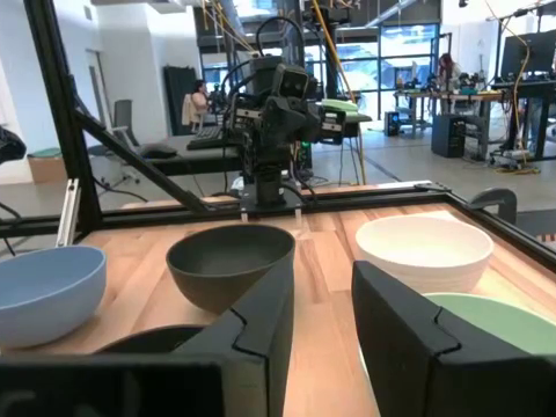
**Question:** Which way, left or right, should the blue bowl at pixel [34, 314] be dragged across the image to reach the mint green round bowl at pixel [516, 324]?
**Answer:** Right.

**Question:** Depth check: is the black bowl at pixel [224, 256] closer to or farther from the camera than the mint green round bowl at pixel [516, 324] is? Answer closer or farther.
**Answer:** Farther.

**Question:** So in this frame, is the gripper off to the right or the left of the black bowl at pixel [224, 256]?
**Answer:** Right.

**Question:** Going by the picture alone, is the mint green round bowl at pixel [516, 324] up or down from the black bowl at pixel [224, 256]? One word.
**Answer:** Down.

